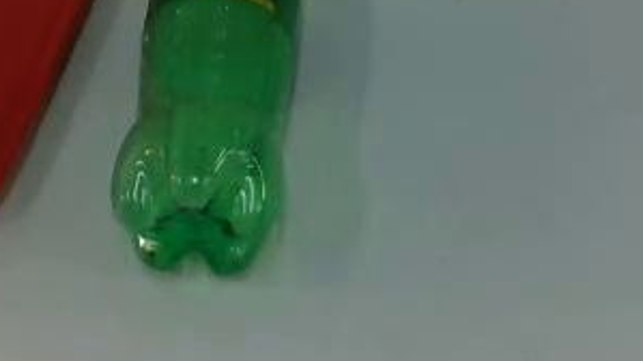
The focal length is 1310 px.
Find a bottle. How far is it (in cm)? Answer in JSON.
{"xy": [198, 168], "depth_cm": 46.2}
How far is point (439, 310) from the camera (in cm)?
47.7
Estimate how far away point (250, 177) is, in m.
0.47
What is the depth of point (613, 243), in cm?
49.7
